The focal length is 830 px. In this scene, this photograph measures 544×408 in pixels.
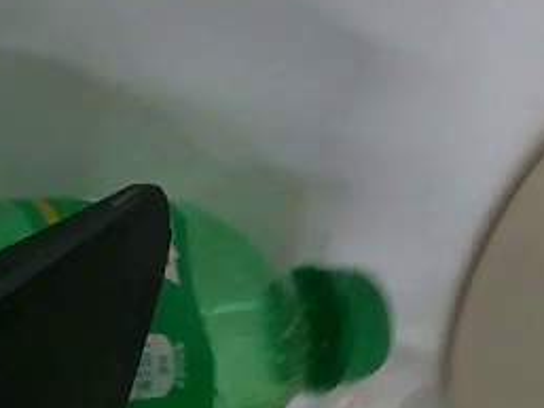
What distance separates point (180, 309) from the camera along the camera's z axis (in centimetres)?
16.0

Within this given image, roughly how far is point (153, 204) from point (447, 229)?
13.9cm

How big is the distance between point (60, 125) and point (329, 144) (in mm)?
73

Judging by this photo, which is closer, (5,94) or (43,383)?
(43,383)

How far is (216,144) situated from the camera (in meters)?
0.209

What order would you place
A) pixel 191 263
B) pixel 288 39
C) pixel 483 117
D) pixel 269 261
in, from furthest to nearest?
pixel 483 117 > pixel 269 261 > pixel 288 39 > pixel 191 263

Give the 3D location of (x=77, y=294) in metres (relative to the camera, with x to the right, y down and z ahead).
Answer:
(-0.026, 0.012, 0.121)

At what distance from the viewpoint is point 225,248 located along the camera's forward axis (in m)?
0.175

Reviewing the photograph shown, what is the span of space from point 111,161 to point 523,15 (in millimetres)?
136

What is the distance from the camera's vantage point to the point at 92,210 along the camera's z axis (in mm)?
136

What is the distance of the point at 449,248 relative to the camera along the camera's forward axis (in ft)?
0.892

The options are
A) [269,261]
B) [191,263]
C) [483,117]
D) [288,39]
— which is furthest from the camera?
[483,117]

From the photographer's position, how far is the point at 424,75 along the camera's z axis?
9.36 inches

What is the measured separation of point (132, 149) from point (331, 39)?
0.191 ft

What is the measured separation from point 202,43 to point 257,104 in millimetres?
23

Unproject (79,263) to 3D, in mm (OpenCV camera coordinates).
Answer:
(-26, 8, 121)

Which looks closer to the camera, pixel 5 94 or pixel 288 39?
pixel 5 94

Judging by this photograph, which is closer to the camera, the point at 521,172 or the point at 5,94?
the point at 5,94

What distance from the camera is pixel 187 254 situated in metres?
0.168

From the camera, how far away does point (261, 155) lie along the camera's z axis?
217mm

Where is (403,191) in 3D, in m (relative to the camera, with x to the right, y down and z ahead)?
(0.040, -0.004, 0.250)

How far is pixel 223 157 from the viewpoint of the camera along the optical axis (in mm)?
212

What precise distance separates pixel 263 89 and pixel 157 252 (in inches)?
2.75
